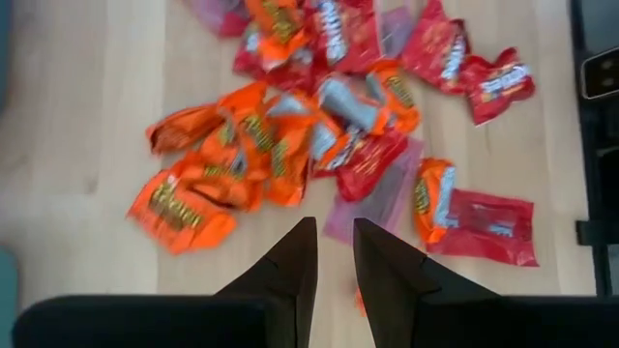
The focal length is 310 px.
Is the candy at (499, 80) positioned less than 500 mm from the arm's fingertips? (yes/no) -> Yes
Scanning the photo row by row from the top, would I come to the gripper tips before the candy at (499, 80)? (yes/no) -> No
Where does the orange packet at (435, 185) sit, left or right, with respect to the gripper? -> Right
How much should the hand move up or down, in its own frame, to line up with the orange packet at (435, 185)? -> 44 mm down
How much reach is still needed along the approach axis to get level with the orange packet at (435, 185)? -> Approx. 158 mm
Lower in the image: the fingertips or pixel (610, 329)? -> Pixel (610, 329)
